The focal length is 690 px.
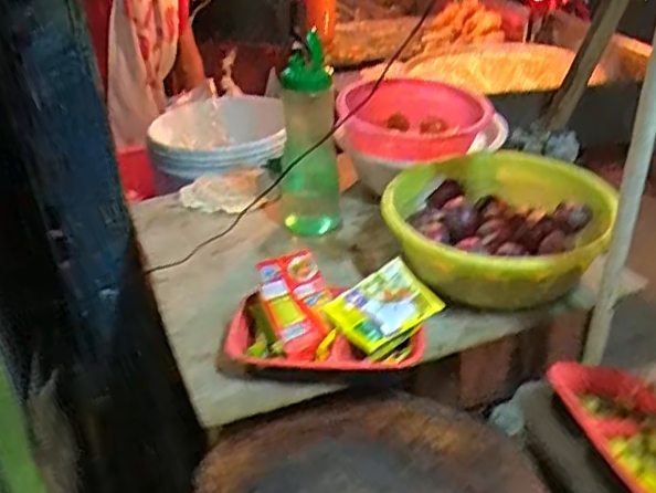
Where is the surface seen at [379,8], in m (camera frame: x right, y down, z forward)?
(0.157, -0.729, 2.126)

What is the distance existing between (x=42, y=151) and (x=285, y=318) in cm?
36.9

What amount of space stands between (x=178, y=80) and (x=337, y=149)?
3.812 feet

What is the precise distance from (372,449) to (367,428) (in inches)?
1.11

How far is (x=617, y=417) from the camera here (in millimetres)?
721

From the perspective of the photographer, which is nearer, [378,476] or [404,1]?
[378,476]

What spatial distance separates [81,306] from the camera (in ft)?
3.796

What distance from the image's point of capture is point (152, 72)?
192.5 cm

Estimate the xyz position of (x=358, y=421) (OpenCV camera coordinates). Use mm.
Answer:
(34, 197, 780)

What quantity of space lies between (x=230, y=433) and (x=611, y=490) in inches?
15.46

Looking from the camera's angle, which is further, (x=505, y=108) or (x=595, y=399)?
(x=505, y=108)

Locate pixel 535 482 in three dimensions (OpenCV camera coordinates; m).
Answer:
(0.212, 0.241, 0.709)

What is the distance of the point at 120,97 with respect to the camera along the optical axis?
5.965 feet

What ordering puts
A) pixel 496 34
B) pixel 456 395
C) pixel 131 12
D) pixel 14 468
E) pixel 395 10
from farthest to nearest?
pixel 395 10 → pixel 496 34 → pixel 131 12 → pixel 14 468 → pixel 456 395

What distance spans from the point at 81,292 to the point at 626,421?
2.698 ft

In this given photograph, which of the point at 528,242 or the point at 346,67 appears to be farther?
the point at 346,67

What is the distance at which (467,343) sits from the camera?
835 mm

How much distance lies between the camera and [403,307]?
0.812m

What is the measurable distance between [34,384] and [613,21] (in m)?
1.206

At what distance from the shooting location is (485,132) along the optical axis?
3.580ft

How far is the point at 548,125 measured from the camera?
4.237 feet

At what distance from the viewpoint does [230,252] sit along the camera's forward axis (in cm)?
101.6

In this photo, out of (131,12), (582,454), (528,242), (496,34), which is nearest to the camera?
(582,454)
